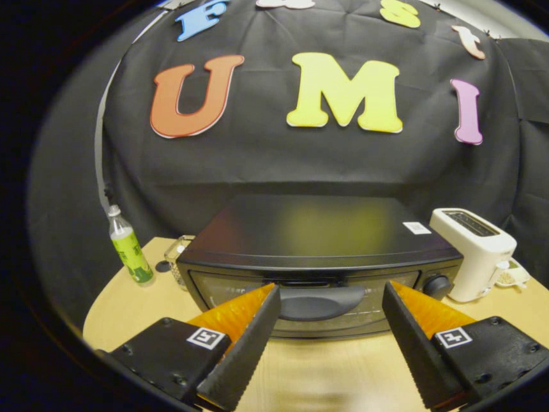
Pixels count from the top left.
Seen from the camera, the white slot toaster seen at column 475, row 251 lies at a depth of 21.0 cm.
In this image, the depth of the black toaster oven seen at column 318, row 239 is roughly 22.1 cm.
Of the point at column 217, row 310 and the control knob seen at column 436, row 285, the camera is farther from the control knob seen at column 436, row 285.
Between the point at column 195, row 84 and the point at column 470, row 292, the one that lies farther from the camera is the point at column 195, row 84.
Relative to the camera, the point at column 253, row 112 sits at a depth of 52.3 cm.
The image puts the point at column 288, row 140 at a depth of 53.0 cm.
